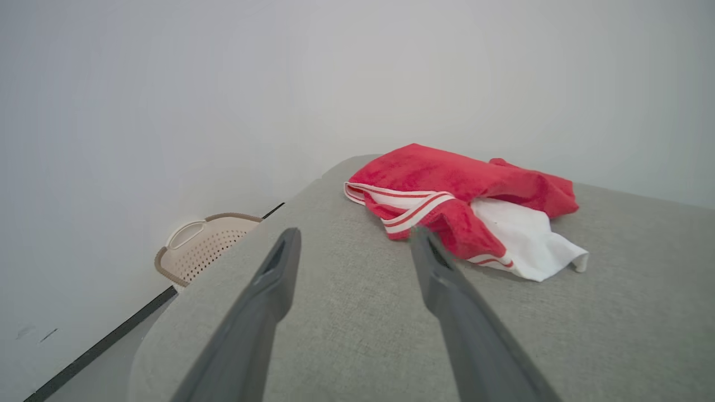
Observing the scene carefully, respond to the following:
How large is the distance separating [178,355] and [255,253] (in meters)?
0.12

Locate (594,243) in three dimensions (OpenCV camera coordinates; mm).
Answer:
(252, 52, 283)

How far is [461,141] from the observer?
2.154 feet

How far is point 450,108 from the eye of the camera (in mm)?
633

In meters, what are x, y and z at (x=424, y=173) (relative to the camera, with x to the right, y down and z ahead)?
(0.082, -0.024, 0.328)

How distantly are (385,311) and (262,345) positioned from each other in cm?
18.6

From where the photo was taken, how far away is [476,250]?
0.865 feet

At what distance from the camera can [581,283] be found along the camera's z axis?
242mm

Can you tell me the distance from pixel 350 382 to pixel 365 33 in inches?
26.30

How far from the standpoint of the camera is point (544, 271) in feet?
0.84

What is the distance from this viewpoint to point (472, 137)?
641mm

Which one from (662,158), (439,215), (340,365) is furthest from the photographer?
(662,158)

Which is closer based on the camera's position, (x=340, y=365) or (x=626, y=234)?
(x=340, y=365)

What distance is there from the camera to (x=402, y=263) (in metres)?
0.28

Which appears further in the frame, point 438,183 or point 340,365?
point 438,183

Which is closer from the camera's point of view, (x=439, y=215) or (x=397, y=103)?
(x=439, y=215)

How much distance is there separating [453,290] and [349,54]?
700 mm

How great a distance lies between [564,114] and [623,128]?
4.31 inches

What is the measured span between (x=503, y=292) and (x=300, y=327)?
179mm

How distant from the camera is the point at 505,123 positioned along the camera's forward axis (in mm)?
600

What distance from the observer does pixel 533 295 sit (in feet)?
0.78

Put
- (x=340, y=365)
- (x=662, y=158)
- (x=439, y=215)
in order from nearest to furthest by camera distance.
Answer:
(x=340, y=365)
(x=439, y=215)
(x=662, y=158)

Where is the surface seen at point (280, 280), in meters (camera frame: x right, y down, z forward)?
(-0.022, 0.026, 0.082)
